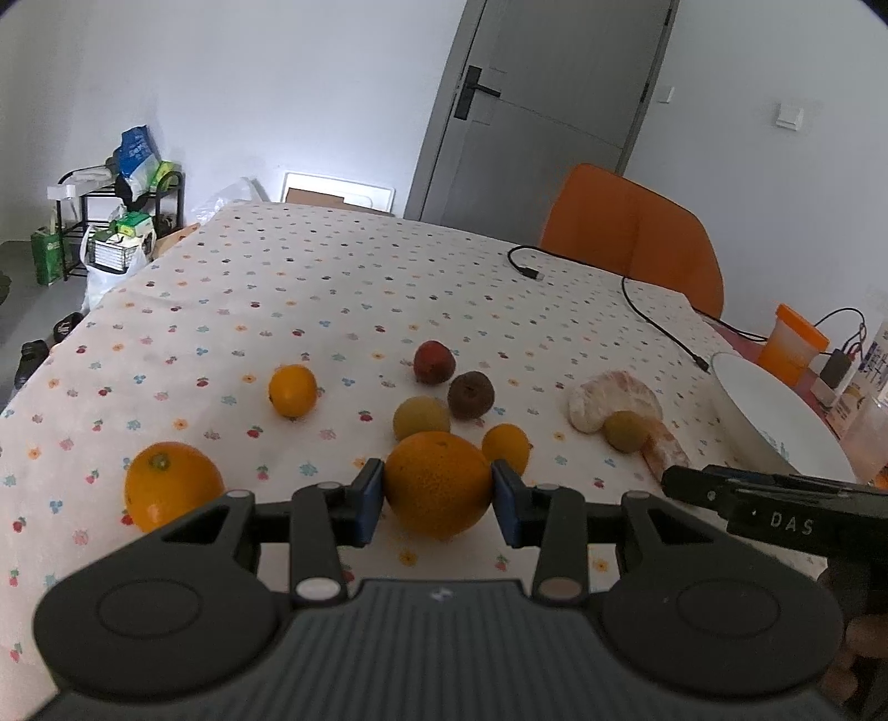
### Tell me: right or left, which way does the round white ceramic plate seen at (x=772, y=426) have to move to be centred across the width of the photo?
Left

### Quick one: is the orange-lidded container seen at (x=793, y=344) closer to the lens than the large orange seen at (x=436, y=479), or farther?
Farther

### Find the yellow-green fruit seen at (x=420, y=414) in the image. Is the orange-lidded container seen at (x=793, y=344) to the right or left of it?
Right

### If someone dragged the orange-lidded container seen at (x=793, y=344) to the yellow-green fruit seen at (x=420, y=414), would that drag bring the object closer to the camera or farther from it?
Closer

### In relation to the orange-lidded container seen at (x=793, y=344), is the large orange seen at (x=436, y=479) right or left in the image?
Left

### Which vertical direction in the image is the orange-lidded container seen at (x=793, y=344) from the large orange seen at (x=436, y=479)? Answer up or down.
Up

